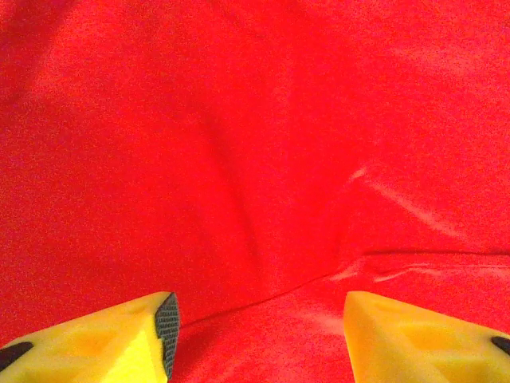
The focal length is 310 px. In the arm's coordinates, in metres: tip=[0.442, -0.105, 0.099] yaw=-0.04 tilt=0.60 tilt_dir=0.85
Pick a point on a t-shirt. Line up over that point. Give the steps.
T-shirt: pixel (279, 144)
Spot straight below the gripper: (202, 258)
Offset right in the image ≈ 0.045 m
Offset up in the image ≈ 0.063 m
Image right, in the arm's axes = (cos(yaw), sin(yaw)) = (cos(-0.04), sin(-0.04)) = (0.999, -0.040)
Image up, in the arm's axes = (-sin(yaw), cos(yaw)) = (0.040, 0.999)
Move = offset right × image right + offset up × image up = 0.045 × (0.999, -0.040) + 0.063 × (0.040, 0.999) = (0.047, 0.061) m
New position = tip + move = (0.442, -0.105) + (0.047, 0.061) = (0.489, -0.044) m
Length of the move = √(0.047² + 0.061²) = 0.077 m
Lined up already (within 0.02 m)? 0.077 ≥ 0.02, so no
